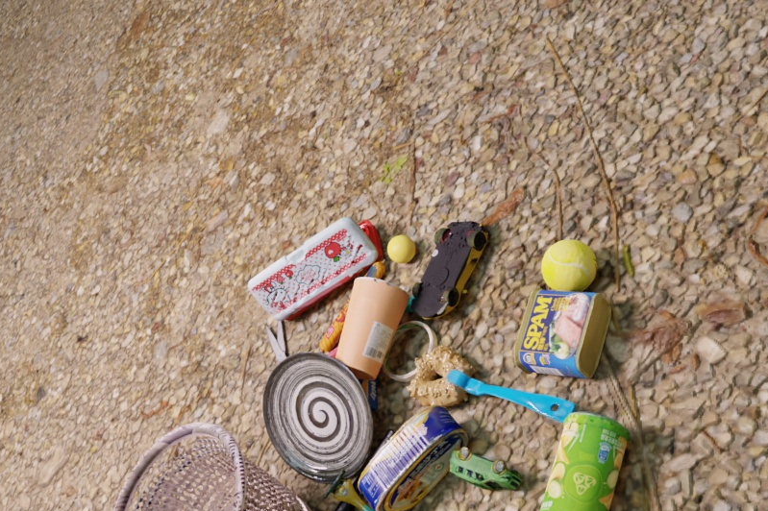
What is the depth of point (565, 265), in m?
1.018
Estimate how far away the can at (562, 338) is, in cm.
102.3
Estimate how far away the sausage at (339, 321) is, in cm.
127.7
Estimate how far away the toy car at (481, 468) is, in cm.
101.4
